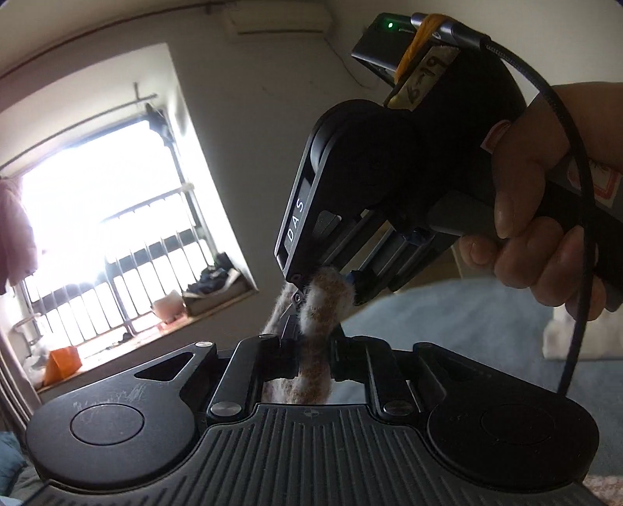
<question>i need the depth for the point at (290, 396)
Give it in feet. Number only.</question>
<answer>0.4</answer>
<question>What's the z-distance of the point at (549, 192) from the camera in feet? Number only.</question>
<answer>0.3</answer>
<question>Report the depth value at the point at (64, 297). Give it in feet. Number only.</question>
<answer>5.2</answer>
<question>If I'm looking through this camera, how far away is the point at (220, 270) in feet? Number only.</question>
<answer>5.7</answer>
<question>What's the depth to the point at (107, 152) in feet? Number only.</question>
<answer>6.0</answer>
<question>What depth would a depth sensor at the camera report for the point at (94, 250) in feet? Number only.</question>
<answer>5.8</answer>
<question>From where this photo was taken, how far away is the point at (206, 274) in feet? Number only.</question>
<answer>5.7</answer>
